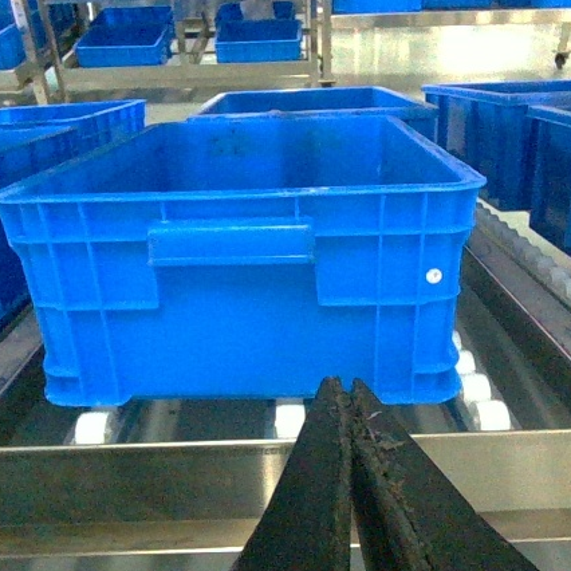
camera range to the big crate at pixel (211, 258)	13.2 inches
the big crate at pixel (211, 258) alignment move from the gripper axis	Left by 2.3 inches and down by 3.4 inches
